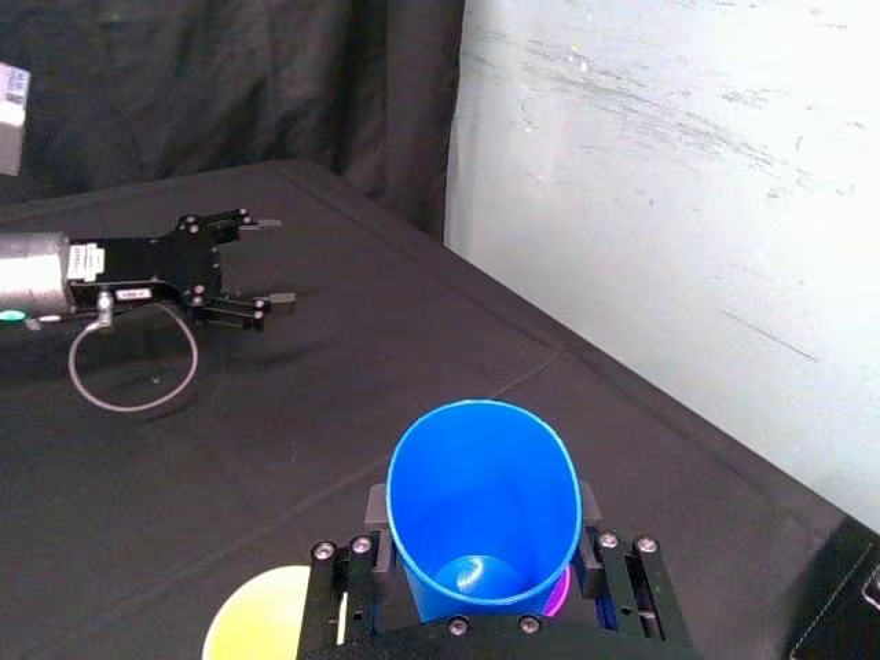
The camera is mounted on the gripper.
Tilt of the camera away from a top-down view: 53°
